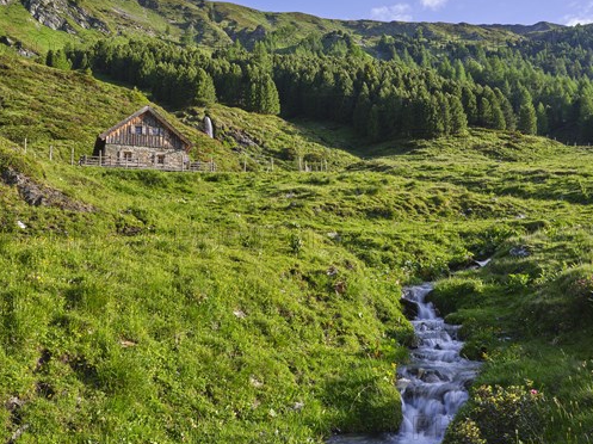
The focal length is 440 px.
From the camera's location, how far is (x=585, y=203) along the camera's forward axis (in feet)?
134

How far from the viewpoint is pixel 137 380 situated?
10.3 m

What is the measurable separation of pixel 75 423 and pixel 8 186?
20129mm

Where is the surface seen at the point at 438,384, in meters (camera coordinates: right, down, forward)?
(4.35, 4.98, 13.69)

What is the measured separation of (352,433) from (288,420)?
195 cm

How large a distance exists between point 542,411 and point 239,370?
7204 mm

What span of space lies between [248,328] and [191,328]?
1.89m

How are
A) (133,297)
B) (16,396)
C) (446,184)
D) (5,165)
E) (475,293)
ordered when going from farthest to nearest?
(446,184), (5,165), (475,293), (133,297), (16,396)

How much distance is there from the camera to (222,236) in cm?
2188

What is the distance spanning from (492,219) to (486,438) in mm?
31579

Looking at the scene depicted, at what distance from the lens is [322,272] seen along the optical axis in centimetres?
1879

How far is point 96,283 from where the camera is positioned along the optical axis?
472 inches

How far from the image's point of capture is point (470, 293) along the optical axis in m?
21.1

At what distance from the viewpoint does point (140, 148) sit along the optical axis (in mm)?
60701

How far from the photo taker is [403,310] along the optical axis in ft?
65.8

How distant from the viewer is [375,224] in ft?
113

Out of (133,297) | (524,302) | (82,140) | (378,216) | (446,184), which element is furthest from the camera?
(82,140)

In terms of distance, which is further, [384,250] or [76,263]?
[384,250]

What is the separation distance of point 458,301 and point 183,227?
16417 millimetres

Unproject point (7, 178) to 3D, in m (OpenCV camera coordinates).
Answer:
(-16.66, -2.52, 24.95)

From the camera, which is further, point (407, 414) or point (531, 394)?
point (407, 414)

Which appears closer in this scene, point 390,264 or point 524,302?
point 524,302

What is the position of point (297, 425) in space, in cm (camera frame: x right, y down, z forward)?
(3, 506, 1113)
